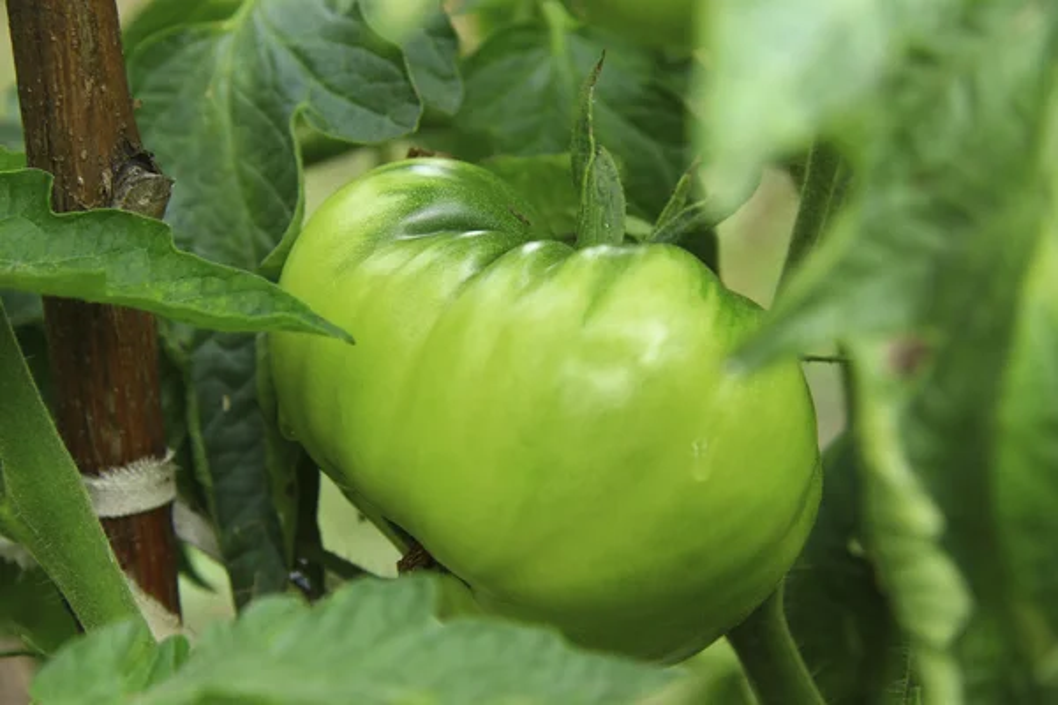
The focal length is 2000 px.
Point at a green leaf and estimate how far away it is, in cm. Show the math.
Location: (907, 536)
Opposite edges: (861, 349), (949, 702)
Apparent size = √((949 − 861)² + (702 − 349)²) = 364 px
Real size ≈ 4.7 cm
Distance = focal length × real size / apparent size = 2000 × 4.7 / 364 = 25.8 cm
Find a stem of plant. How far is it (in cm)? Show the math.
Location: (813, 205)
Opposite edges: (782, 289), (833, 148)
Apparent size = √((833 − 782)² + (289 − 148)²) = 150 px
Real size ≈ 2.7 cm
Distance = focal length × real size / apparent size = 2000 × 2.7 / 150 = 36.0 cm
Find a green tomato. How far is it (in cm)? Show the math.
Location: (547, 413)
Opposite edges: (298, 238), (785, 571)
Apparent size = √((785 − 298)² + (571 − 238)²) = 590 px
Real size ≈ 9.5 cm
Distance = focal length × real size / apparent size = 2000 × 9.5 / 590 = 32.2 cm
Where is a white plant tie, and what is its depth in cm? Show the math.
Location: (133, 487)
Opposite edges: (90, 497), (175, 474)
Apparent size = √((175 − 90)² + (497 − 474)²) = 88 px
Real size ≈ 1.7 cm
Distance = focal length × real size / apparent size = 2000 × 1.7 / 88 = 38.6 cm
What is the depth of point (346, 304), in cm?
34.7
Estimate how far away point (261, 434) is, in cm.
41.6
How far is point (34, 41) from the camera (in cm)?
35.4
